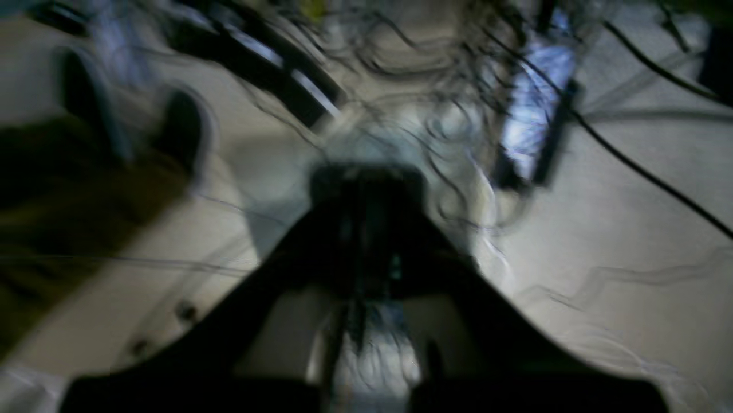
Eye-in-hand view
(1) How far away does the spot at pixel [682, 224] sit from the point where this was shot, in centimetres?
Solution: Around 15.2 centimetres.
